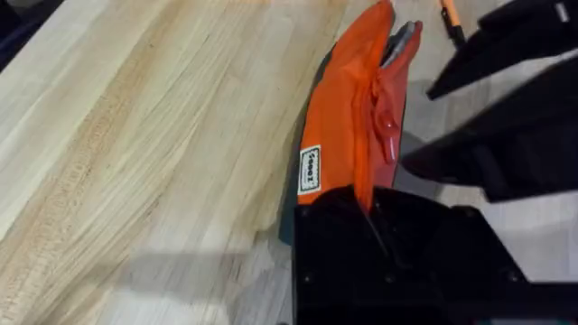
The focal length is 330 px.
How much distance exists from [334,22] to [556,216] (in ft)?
0.989

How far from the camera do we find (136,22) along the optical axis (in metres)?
0.333

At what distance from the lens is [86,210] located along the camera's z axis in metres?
0.259

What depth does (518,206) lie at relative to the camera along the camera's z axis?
0.319m

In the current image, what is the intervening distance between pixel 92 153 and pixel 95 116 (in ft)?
0.114

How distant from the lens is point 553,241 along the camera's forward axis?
309 millimetres

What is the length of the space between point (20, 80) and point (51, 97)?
0.032 meters

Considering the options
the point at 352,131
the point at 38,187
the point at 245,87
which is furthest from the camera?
the point at 245,87

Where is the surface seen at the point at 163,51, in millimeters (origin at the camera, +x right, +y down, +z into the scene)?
(-121, -112, 324)

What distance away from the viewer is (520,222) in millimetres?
312

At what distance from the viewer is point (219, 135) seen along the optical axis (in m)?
0.299

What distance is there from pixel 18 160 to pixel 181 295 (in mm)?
173

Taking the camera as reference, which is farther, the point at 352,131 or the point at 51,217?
the point at 51,217

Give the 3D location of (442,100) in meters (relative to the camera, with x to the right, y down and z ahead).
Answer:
(0.167, -0.070, 0.352)

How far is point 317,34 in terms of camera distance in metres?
0.360

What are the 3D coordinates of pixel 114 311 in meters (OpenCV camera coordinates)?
(-0.124, 0.105, 0.237)

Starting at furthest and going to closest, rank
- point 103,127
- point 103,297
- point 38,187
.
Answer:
point 103,127 > point 38,187 > point 103,297

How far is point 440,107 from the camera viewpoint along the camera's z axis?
13.71 inches

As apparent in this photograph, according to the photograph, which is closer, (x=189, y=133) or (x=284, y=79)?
(x=189, y=133)

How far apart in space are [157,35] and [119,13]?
0.151 ft

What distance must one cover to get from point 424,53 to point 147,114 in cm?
30.2

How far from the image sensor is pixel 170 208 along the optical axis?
26.9 cm

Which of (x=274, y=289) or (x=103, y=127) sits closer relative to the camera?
(x=274, y=289)
